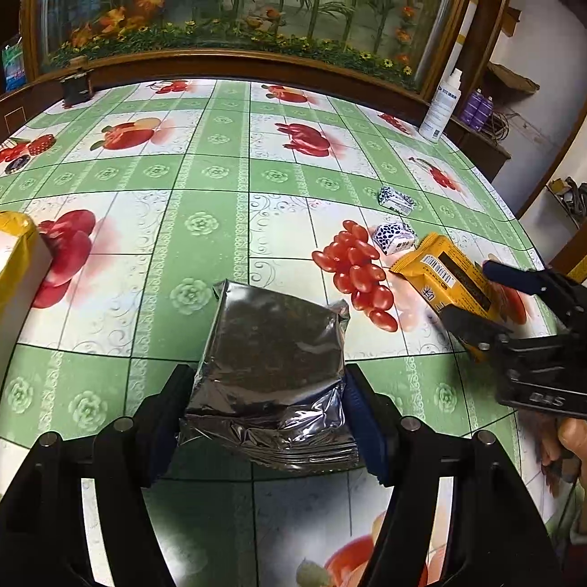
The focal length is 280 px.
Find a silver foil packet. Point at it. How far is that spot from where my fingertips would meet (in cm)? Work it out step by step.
Where the fingertips would meet: pixel (265, 369), depth ≈ 13.1 cm
Silver foil packet: pixel (268, 388), depth ≈ 10.0 cm
Forward = object depth − fingertip depth = 10.0 − 13.1 = -3.1 cm
Right of the fingertips ≈ 0.1 cm
Down from the fingertips ≈ -0.1 cm
Total distance = √(forward² + right² + down²) = √((-3.1)² + 0.1² + (-0.1)²) = 3.1 cm
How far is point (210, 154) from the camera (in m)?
0.236
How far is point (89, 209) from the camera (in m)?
0.177
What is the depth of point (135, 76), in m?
0.754
